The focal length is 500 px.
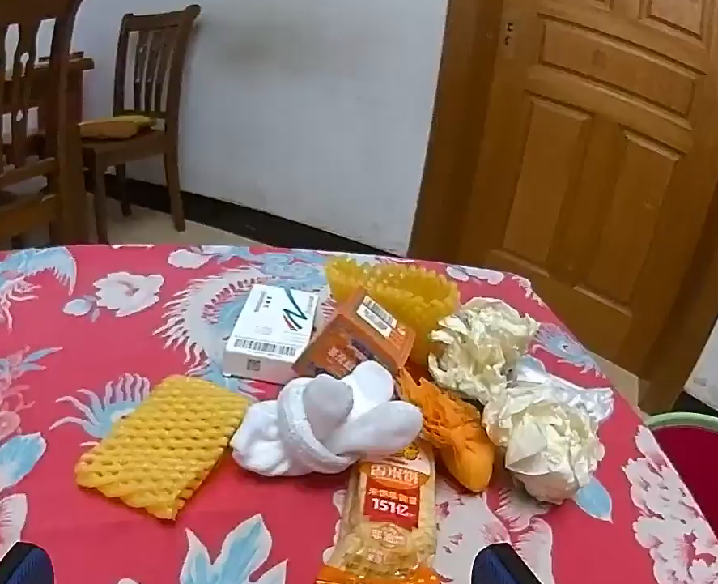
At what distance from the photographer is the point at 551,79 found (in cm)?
141.4

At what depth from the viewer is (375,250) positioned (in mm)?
1695

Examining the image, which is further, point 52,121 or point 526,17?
point 526,17

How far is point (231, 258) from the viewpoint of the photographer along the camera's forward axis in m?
0.447

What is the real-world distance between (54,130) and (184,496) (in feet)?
3.656

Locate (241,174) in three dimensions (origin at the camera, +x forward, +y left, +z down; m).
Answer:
(1.835, 0.425, -0.456)

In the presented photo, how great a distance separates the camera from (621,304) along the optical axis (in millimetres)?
1524

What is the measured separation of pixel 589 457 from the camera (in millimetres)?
234

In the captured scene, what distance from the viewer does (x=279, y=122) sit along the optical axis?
5.548 ft

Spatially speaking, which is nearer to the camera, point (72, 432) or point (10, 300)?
point (72, 432)

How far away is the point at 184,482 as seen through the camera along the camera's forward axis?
0.641ft

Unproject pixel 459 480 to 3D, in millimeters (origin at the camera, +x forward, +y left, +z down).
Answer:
(240, -54, 93)

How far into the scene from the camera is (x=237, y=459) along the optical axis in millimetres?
216

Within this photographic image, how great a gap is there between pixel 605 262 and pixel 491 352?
56.44 inches

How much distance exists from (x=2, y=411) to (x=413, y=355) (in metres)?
0.250

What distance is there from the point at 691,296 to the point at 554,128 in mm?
646

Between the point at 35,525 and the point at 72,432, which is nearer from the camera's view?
the point at 35,525
